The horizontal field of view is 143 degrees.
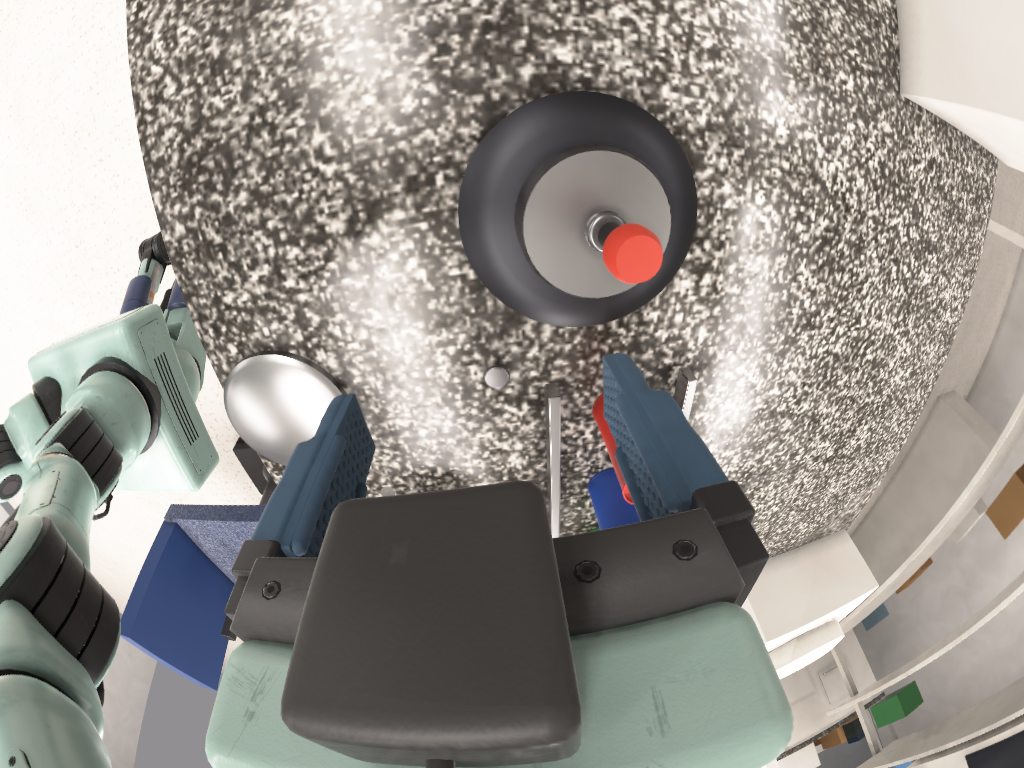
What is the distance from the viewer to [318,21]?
0.622 ft

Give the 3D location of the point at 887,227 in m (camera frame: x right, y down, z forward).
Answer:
(0.437, -0.182, 0.310)

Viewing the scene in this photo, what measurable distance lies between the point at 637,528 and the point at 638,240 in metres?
0.162

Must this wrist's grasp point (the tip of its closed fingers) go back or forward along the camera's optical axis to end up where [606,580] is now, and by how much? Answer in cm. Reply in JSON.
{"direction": "back", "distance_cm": 9.6}

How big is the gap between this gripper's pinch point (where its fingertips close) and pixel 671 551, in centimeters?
10.4

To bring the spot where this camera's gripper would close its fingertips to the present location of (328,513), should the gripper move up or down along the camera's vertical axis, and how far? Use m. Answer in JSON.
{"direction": "down", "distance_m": 0.031}

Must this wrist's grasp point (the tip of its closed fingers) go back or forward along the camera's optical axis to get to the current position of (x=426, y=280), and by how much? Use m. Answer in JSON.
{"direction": "forward", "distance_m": 0.163}

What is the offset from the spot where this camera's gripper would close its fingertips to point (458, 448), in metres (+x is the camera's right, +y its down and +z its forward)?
(-0.045, 0.060, 0.271)

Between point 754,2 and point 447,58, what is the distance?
0.263 meters

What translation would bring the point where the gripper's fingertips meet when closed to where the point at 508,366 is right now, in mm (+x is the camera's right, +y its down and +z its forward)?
(9, -24, 218)

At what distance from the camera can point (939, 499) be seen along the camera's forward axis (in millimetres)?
1889

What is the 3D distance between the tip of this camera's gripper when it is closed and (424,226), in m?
0.197

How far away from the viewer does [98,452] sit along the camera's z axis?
11.46 inches

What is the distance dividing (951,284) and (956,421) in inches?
119.40

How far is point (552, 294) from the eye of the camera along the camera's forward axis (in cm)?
31.1

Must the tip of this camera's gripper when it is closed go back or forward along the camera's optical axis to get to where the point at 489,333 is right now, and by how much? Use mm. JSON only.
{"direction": "forward", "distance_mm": 197}

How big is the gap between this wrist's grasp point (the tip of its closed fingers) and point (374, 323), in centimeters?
21.8

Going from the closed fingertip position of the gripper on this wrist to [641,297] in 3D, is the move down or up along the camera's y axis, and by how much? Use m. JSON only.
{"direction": "up", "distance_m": 0.079}

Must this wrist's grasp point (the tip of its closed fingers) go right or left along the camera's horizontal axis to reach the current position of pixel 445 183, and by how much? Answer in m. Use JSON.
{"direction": "left", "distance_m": 0.038}

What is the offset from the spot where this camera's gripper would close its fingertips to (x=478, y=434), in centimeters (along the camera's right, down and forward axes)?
(-2.3, 4.4, 26.2)
